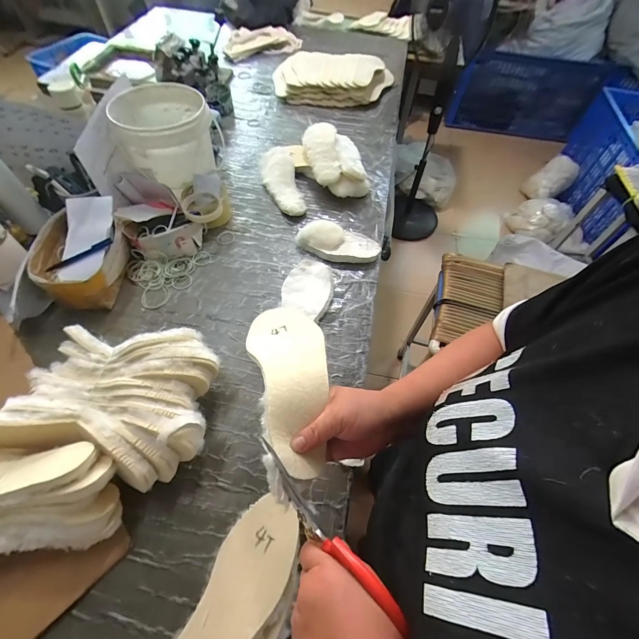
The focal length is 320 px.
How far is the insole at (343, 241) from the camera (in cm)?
74.3
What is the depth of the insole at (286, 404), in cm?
37.5
